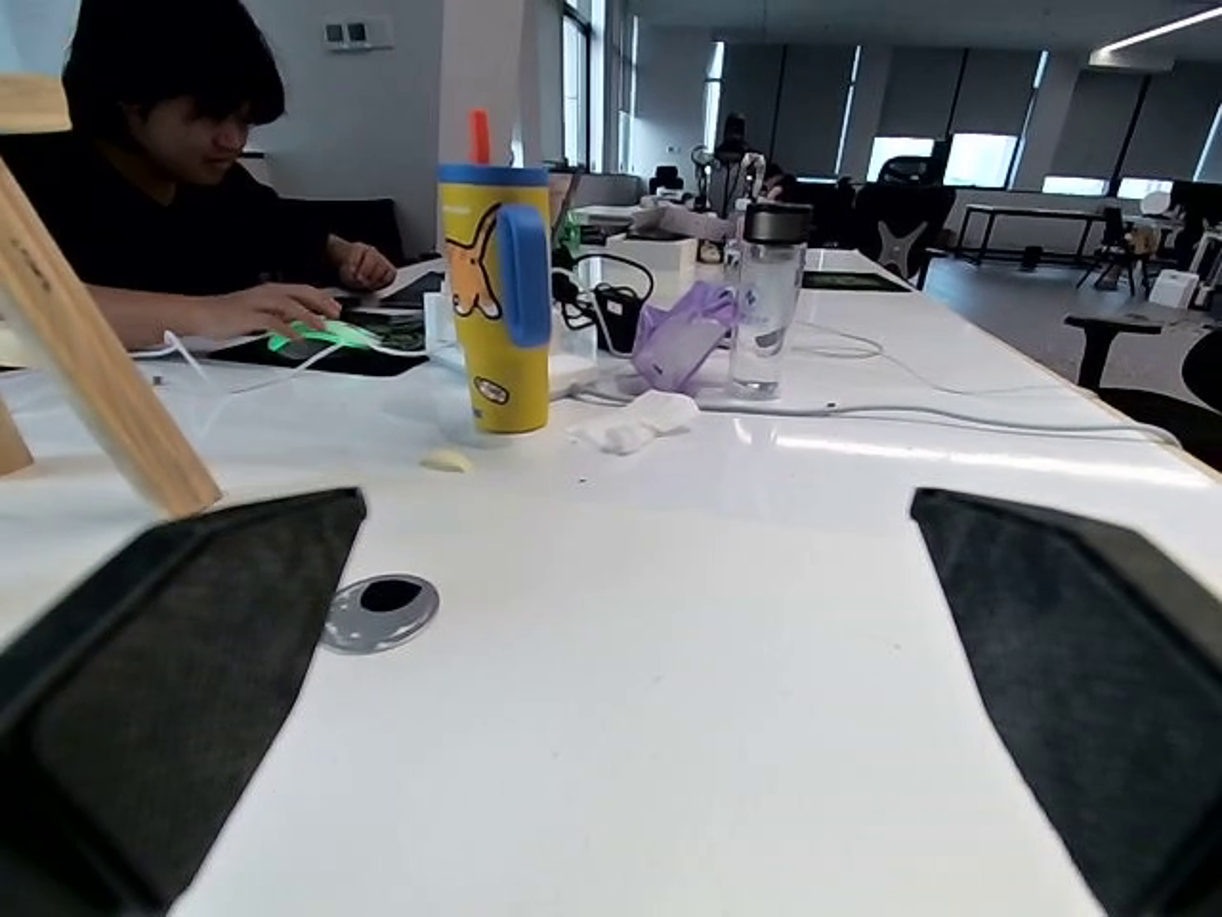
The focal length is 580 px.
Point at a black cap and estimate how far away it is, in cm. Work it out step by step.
Pixel: (774, 224)
Opposite edges: (745, 223), (810, 223)
Apparent size = 810 - 745 = 65 px
Actual size ~ 5.8 cm
Distance from the camera = focal length * actual size / apparent size = 580 * 5.8 / 65 = 51.8 cm
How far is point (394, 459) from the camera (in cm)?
45.1
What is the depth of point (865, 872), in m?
0.18
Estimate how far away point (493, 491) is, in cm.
41.1
